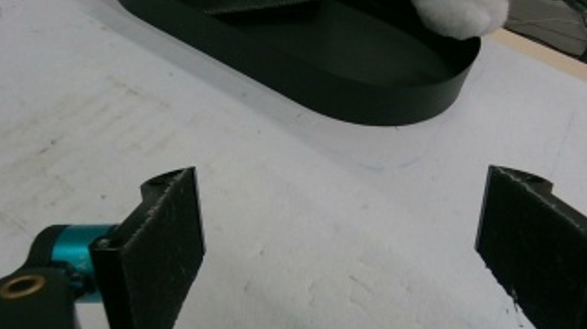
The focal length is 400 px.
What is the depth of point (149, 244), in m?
0.079
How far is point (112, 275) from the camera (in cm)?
7.1
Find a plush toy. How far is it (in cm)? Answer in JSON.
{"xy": [461, 17], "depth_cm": 26.5}
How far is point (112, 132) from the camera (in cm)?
21.7
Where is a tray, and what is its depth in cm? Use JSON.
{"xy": [350, 57], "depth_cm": 29.0}
